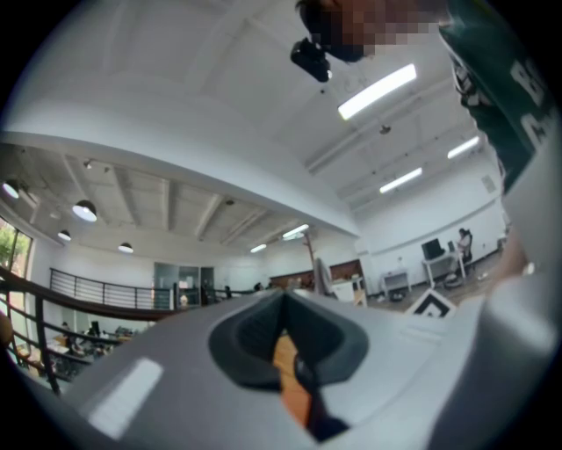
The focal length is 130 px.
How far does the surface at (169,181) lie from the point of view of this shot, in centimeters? Approximately 269.4 centimeters.
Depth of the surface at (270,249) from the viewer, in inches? Depth: 262.0 inches.
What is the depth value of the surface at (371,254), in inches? 165.5 inches or so.
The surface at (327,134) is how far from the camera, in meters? The depth is 2.446 meters.
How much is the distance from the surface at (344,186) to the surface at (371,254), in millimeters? They're about 2620 millimeters apart.
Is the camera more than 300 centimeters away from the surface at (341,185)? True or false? true
